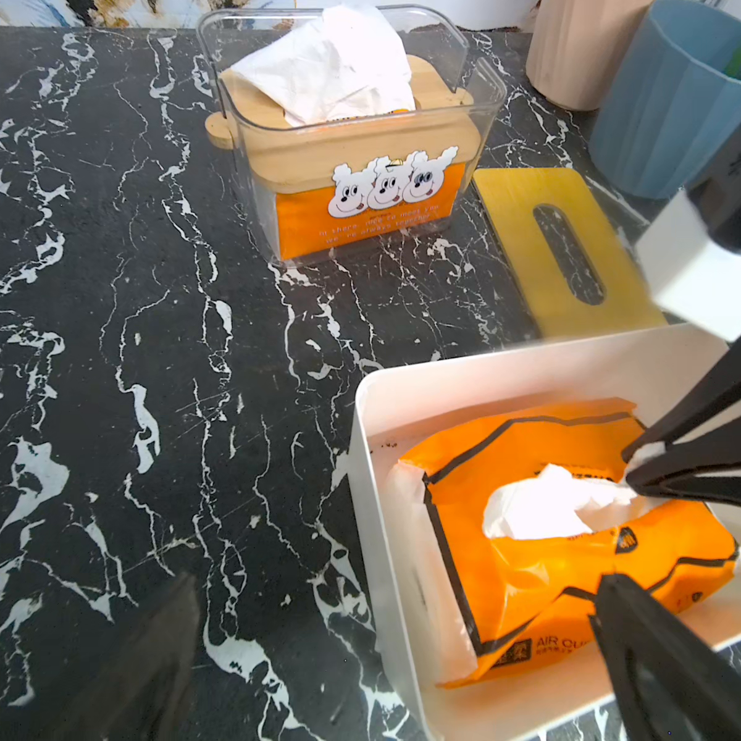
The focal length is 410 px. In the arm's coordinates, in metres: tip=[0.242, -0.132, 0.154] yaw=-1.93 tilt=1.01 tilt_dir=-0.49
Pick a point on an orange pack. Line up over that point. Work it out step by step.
Orange pack: at (541, 578)
Spot straight below the gripper: (346, 610)
Error right in the picture: about 0.065 m
Error up in the picture: about 0.008 m
Picture right, in the arm's axes = (cos(yaw), sin(yaw)) = (cos(-1.93), sin(-1.93)) = (-0.352, -0.936)
Picture up, in the arm's axes = (-sin(yaw), cos(yaw)) = (0.936, -0.352)
Move = error right * picture right + error up * picture up = 0.065 * (-0.352, -0.936) + 0.008 * (0.936, -0.352) = (-0.015, -0.064) m
Goal = tip + move = (0.242, -0.132) + (-0.015, -0.064) = (0.227, -0.196) m
Distance to move = sqrt((-0.015)^2 + (-0.064)^2) = 0.066 m
Lined up before moving (within 0.02 m)? 0.066 >= 0.02, so no
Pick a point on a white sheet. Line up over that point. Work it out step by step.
White sheet: at (547, 507)
Spot straight below the gripper: (346, 610)
Error right in the picture: about 0.069 m
Error up in the picture: about 0.032 m
Picture right, in the arm's axes = (cos(yaw), sin(yaw)) = (cos(-1.93), sin(-1.93)) = (-0.352, -0.936)
Picture up, in the arm's axes = (-sin(yaw), cos(yaw)) = (0.936, -0.352)
Move = error right * picture right + error up * picture up = 0.069 * (-0.352, -0.936) + 0.032 * (0.936, -0.352) = (0.006, -0.076) m
Goal = tip + move = (0.242, -0.132) + (0.006, -0.076) = (0.248, -0.208) m
Distance to move = sqrt(0.006^2 + (-0.076)^2) = 0.076 m
Lined up before moving (within 0.02 m)? 0.076 >= 0.02, so no
